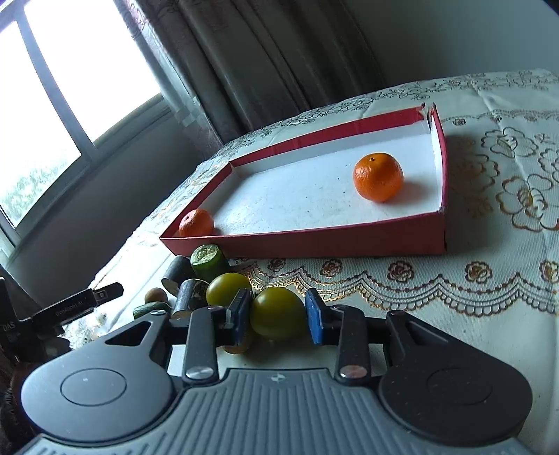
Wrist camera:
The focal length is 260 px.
Query: The red tray @ x=314, y=241 farther than the yellow-green fruit @ x=278, y=313 by? A rough figure will do.
Result: Depth difference is 59 millimetres.
Query: Where along the depth axis is the surface at x=356, y=285, counting from the camera? A rough figure will do.
Result: I'd say 165 millimetres.
Query: So how far away from us is the surface at x=425, y=419 in this picture? A rough figure will do.
Result: 36 millimetres from the camera.
Query: Which is farther away in this picture, the surface at x=355, y=259 or the tablecloth @ x=454, y=298?
Result: The surface at x=355, y=259 is more distant.
